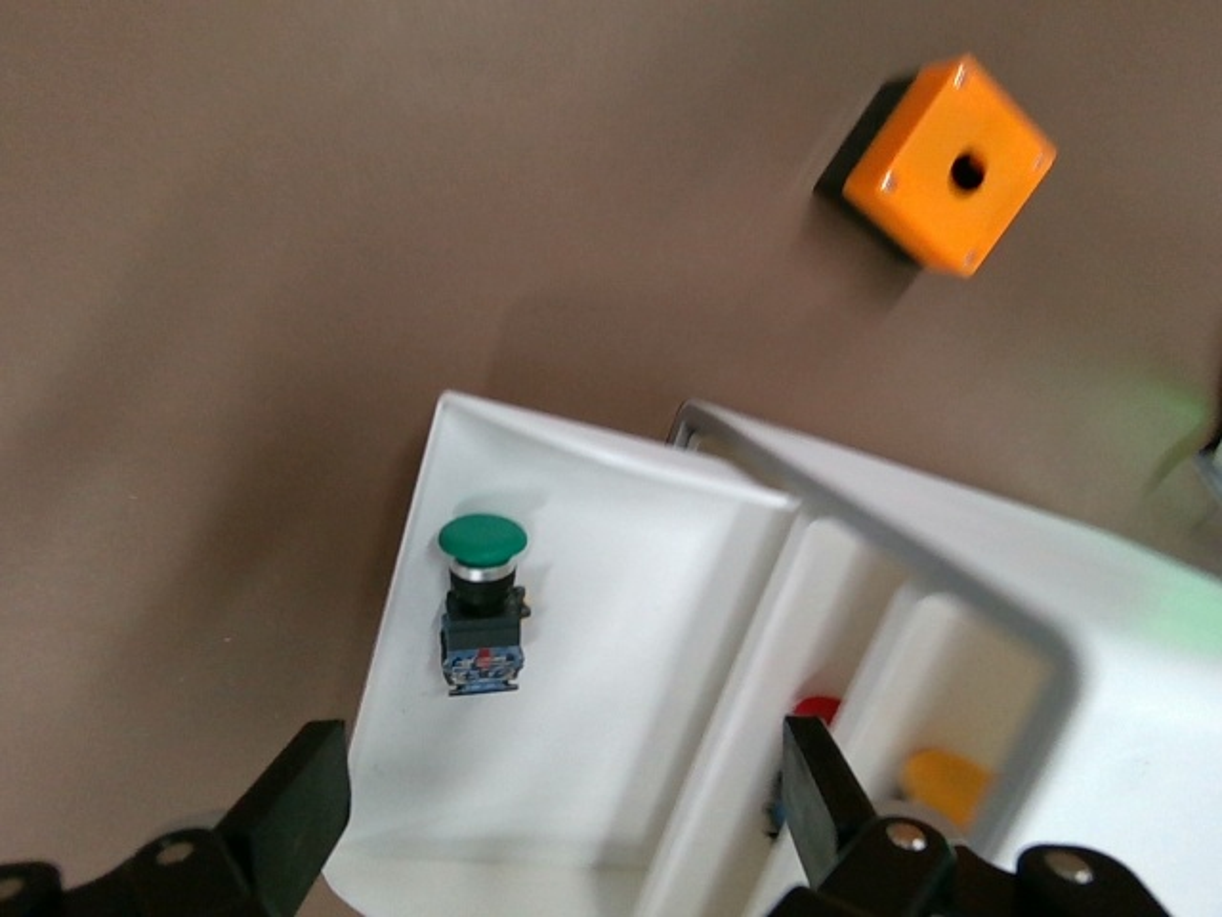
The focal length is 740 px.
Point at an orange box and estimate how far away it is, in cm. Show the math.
Pixel: (957, 161)
Endpoints: (888, 118), (1017, 211)
Size in pixels = √((1017 − 888)² + (211 − 118)²) = 159 px
Actual size ≈ 8.3 cm
Distance = focal length × actual size ÷ size in pixels = 740 × 8.3 ÷ 159 = 38.6 cm
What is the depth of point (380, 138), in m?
0.354
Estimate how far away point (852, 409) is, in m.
0.470
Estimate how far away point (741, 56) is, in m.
0.382
